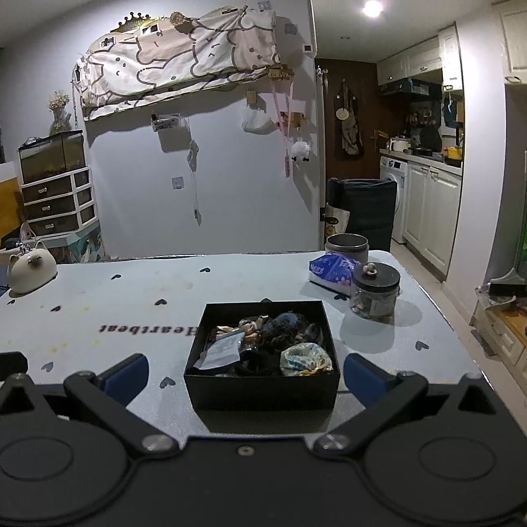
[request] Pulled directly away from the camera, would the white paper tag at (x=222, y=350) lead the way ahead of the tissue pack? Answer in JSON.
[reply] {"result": "no"}
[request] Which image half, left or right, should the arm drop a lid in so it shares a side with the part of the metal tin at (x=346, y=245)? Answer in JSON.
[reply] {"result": "right"}
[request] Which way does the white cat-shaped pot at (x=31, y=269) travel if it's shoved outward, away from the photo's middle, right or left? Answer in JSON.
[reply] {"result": "left"}
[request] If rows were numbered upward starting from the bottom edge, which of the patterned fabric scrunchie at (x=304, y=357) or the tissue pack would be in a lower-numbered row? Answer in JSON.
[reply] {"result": "the patterned fabric scrunchie"}
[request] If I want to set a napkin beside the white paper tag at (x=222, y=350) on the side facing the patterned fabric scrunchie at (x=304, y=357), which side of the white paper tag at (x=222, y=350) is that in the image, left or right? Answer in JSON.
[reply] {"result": "right"}
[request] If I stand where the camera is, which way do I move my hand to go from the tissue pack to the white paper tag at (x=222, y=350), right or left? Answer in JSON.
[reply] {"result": "left"}
